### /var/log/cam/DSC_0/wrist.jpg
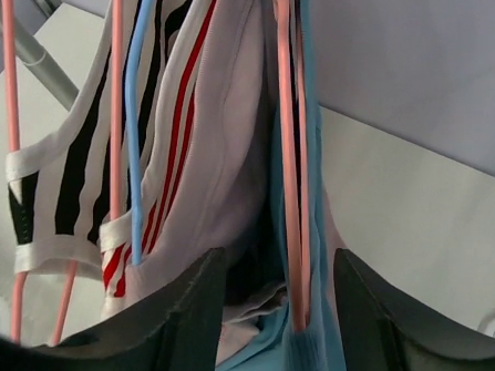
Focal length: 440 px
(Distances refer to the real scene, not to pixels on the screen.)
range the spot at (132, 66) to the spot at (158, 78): 4.8 in
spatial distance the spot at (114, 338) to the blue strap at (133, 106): 4.1 in
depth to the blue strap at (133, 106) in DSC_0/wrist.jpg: 6.3 in
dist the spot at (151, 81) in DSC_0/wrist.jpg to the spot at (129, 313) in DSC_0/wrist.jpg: 8.1 in
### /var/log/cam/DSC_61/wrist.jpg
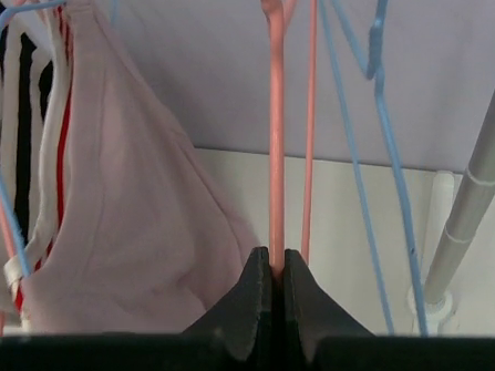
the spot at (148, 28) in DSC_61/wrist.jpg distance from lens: 20.3 in
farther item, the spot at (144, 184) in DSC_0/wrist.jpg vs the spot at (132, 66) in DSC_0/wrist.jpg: the spot at (144, 184) in DSC_0/wrist.jpg
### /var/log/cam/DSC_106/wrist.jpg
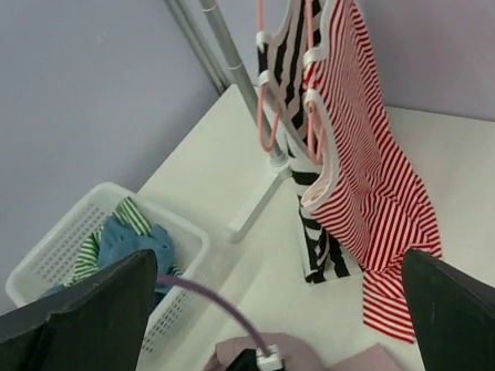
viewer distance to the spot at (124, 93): 37.9 in
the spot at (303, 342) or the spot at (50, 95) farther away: the spot at (50, 95)
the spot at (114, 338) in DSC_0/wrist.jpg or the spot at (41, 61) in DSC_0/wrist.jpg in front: the spot at (114, 338) in DSC_0/wrist.jpg
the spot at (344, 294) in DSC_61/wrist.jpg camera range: 22.6 in
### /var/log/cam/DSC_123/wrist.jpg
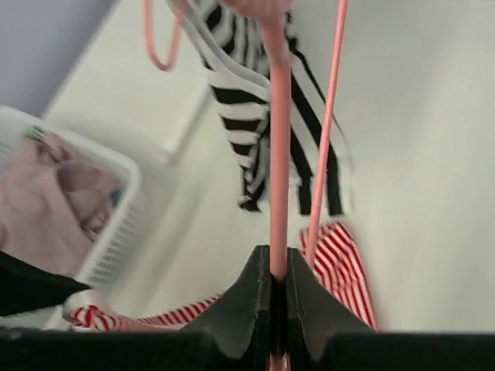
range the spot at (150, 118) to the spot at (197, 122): 3.8 in
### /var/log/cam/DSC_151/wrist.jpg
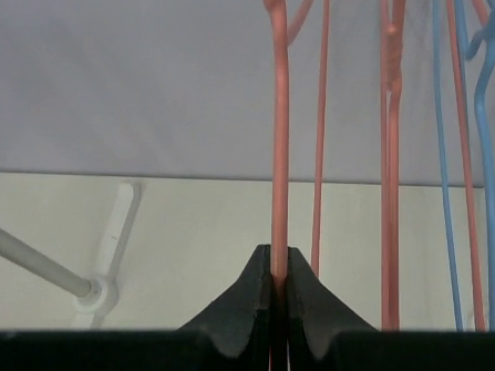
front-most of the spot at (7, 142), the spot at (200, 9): the spot at (200, 9)
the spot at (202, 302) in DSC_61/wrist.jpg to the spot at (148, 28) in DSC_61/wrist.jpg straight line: 13.0 in
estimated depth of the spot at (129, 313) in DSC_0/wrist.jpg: 3.6 in
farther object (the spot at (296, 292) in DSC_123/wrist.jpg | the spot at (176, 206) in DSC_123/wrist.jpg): the spot at (176, 206) in DSC_123/wrist.jpg
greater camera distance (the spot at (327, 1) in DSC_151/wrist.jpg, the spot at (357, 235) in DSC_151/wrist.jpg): the spot at (357, 235) in DSC_151/wrist.jpg
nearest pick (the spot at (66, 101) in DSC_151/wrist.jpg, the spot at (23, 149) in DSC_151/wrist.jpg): the spot at (66, 101) in DSC_151/wrist.jpg
